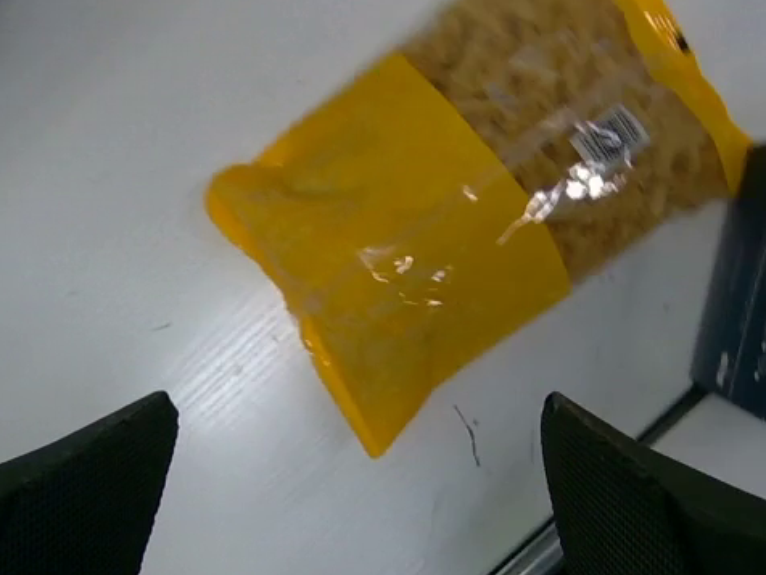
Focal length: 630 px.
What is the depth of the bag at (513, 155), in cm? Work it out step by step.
Physical size ≈ 25.8 cm
Endpoints: (296, 316), (679, 32)
Apparent size = √((679 − 296)² + (316 − 32)²) = 477 px
Distance = focal length × physical size / apparent size = 630 × 25.8 / 477 = 34.1 cm
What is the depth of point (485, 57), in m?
0.333
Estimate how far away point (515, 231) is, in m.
0.316
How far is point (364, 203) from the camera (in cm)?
32.3
